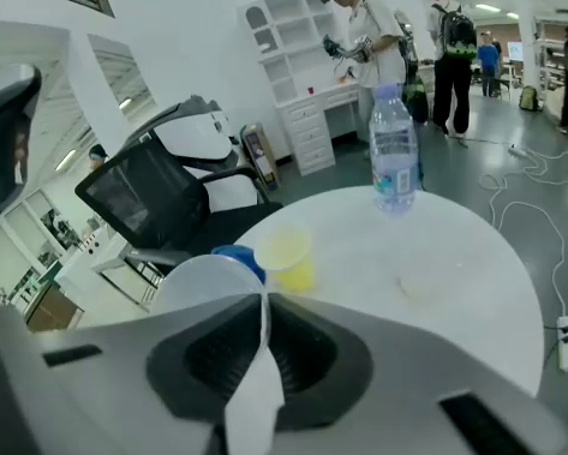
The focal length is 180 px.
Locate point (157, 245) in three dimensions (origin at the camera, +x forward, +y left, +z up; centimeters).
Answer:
(64.2, 51.2, -8.7)

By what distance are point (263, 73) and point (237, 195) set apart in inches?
54.43

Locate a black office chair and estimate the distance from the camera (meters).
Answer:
(150, 199), 0.649 meters

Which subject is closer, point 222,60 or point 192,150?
point 192,150

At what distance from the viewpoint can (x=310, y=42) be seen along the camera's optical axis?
4.266 ft

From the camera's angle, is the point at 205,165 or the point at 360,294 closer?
the point at 360,294

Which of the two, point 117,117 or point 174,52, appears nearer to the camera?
point 117,117

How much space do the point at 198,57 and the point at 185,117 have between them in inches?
54.32

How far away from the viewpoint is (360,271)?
24.1 cm

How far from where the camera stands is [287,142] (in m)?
2.04

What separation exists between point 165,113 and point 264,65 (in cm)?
131.9

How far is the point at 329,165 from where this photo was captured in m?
1.81

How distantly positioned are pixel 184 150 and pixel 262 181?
0.97m

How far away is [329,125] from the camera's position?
6.778ft

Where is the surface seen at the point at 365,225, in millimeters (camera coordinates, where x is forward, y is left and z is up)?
(292, -136, 2)

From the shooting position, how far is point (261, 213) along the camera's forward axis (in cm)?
85.1

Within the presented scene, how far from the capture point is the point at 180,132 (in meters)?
0.76

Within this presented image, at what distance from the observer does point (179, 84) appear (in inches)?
55.52
